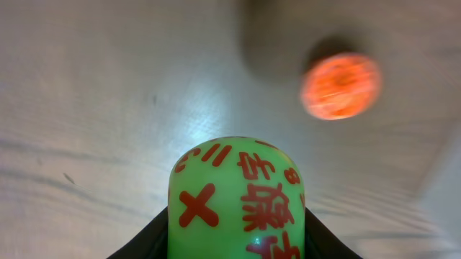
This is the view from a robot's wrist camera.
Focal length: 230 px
is the orange toy over 0.04 meters wide

yes

Report the depth value at the green ball. Tell me briefly.

The green ball is at a depth of 0.069 meters.

